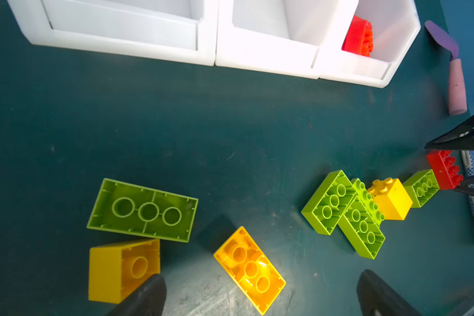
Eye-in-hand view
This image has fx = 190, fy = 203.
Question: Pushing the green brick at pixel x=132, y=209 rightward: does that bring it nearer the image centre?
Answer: yes

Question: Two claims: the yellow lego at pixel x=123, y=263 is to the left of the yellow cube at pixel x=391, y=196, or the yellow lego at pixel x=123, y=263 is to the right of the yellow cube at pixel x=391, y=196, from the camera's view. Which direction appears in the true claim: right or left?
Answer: left

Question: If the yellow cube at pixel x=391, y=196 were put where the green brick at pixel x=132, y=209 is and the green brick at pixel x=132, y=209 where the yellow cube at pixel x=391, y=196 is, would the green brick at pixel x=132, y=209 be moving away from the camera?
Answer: yes

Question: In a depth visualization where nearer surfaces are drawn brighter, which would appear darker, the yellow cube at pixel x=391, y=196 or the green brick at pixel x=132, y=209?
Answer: the yellow cube

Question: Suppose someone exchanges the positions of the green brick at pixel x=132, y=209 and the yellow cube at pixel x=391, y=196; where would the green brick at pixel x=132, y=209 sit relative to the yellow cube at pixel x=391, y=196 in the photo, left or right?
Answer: right

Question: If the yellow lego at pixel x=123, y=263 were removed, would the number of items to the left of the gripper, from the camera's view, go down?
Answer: yes

